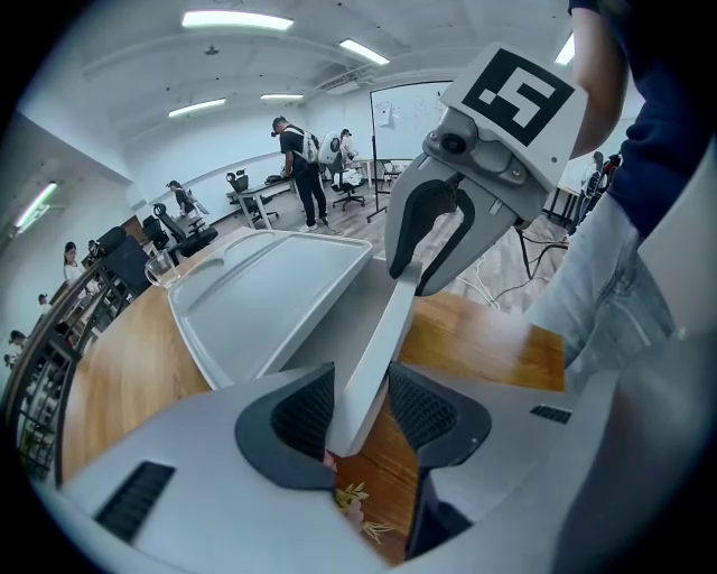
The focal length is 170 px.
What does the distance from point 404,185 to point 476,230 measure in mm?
70

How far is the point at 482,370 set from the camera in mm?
145

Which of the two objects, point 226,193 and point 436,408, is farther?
point 226,193

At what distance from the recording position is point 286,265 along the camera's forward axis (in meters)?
0.184

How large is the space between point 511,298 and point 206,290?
179.1 cm

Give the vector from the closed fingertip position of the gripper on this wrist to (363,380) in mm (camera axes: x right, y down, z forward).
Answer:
(-5, 10, -8)

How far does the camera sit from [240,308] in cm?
13.7

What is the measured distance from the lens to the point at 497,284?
1296mm

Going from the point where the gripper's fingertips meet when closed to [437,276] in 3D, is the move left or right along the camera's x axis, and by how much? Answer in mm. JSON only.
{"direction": "right", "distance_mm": 55}

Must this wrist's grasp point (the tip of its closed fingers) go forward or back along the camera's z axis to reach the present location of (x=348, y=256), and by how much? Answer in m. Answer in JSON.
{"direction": "forward", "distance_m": 0.072}

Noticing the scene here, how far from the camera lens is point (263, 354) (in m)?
0.101

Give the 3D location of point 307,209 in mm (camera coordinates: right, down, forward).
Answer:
(-764, -1130, 2354)

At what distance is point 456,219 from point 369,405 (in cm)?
319.5

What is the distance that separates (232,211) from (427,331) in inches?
220.40

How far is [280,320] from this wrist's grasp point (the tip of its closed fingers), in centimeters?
7.5

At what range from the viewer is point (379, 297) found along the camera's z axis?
0.195 metres

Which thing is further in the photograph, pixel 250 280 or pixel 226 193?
pixel 226 193

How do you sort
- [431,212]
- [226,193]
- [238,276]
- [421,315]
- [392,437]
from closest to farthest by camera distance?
[392,437], [431,212], [238,276], [421,315], [226,193]

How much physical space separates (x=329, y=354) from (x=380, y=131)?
2.599 metres

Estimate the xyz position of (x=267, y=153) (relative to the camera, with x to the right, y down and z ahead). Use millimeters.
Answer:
(-2709, -3905, 3904)

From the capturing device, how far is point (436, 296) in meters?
0.230

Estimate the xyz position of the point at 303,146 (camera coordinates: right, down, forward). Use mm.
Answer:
(-766, -1912, 1891)

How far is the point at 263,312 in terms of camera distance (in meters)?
0.132

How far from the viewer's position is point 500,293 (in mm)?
1218

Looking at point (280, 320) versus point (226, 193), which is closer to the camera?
point (280, 320)

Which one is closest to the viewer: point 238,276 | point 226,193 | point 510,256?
point 238,276

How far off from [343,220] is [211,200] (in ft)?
12.733
